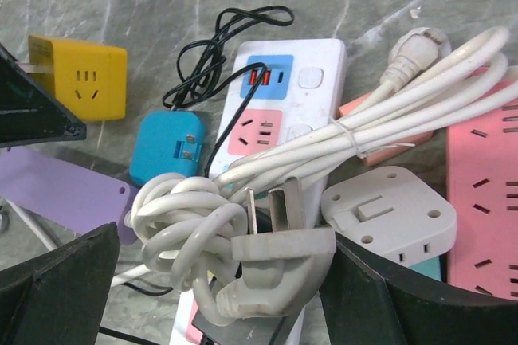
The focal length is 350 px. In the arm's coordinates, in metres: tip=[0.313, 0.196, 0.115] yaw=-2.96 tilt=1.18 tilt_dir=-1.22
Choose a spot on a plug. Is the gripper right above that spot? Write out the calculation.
Plug: pixel (285, 256)
Where the gripper would land: (216, 233)
Error right in the picture ≈ 0.035 m
Error up in the picture ≈ -0.013 m
Picture right, in the arm's axes = (cos(yaw), sin(yaw)) = (cos(-2.96), sin(-2.96)) = (-0.984, -0.181)
Picture up, in the arm's axes = (-sin(yaw), cos(yaw)) = (0.181, -0.984)
Move = error right × picture right + error up × picture up = 0.035 × (-0.984, -0.181) + (-0.013) × (0.181, -0.984) = (-0.037, 0.006) m
New position = tip + move = (0.313, 0.196) + (-0.037, 0.006) = (0.276, 0.202) m
Distance to move = √((-0.037)² + 0.006²) = 0.037 m
Lined up (within 0.02 m)? 0.037 ≥ 0.02, so no
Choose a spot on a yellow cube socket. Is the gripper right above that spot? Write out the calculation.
Yellow cube socket: pixel (80, 65)
Where the gripper would land: (216, 233)
Error right in the picture ≈ -0.128 m
Error up in the picture ≈ 0.138 m
Picture right, in the arm's axes = (cos(yaw), sin(yaw)) = (cos(-2.96), sin(-2.96)) = (-0.984, -0.181)
Picture up, in the arm's axes = (-sin(yaw), cos(yaw)) = (0.181, -0.984)
Move = error right × picture right + error up × picture up = -0.128 × (-0.984, -0.181) + 0.138 × (0.181, -0.984) = (0.151, -0.113) m
New position = tip + move = (0.313, 0.196) + (0.151, -0.113) = (0.464, 0.083) m
Distance to move = √(0.151² + (-0.113)²) = 0.189 m
Lined up (within 0.02 m)? 0.189 ≥ 0.02, so no
